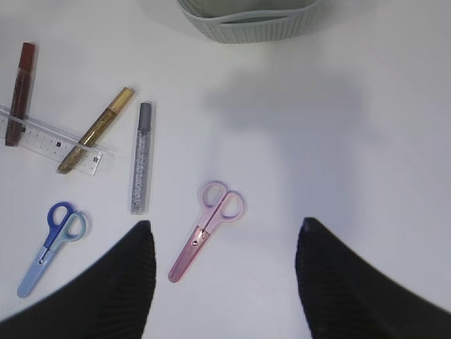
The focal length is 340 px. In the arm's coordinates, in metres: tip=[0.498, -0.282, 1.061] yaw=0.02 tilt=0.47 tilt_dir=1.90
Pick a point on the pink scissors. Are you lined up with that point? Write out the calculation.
Pink scissors: pixel (213, 215)
Going straight down, the gripper lands at: (256, 182)
Error right in the picture ≈ -0.048 m
Error up in the picture ≈ -0.037 m
Picture right, in the arm's axes = (cos(yaw), sin(yaw)) = (cos(0.02), sin(0.02)) = (1.000, 0.020)
Picture up, in the arm's axes = (-sin(yaw), cos(yaw)) = (-0.020, 1.000)
Move = error right × picture right + error up × picture up = -0.048 × (1.000, 0.020) + (-0.037) × (-0.020, 1.000) = (-0.047, -0.038) m
Target = tip + move = (0.498, -0.282) + (-0.047, -0.038) = (0.451, -0.320) m
Length of the move = √((-0.047)² + (-0.038)²) = 0.060 m
Lined up (within 0.02 m)? 0.060 ≥ 0.02, so no
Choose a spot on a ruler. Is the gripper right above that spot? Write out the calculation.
Ruler: pixel (41, 138)
Going straight down, the gripper lands at: (256, 182)
Error right in the picture ≈ -0.259 m
Error up in the picture ≈ 0.053 m
Picture right, in the arm's axes = (cos(yaw), sin(yaw)) = (cos(0.02), sin(0.02)) = (1.000, 0.020)
Picture up, in the arm's axes = (-sin(yaw), cos(yaw)) = (-0.020, 1.000)
Move = error right × picture right + error up × picture up = -0.259 × (1.000, 0.020) + 0.053 × (-0.020, 1.000) = (-0.260, 0.048) m
Target = tip + move = (0.498, -0.282) + (-0.260, 0.048) = (0.238, -0.234) m
Length of the move = √((-0.260)² + 0.048²) = 0.264 m
Lined up (within 0.02 m)? 0.264 ≥ 0.02, so no
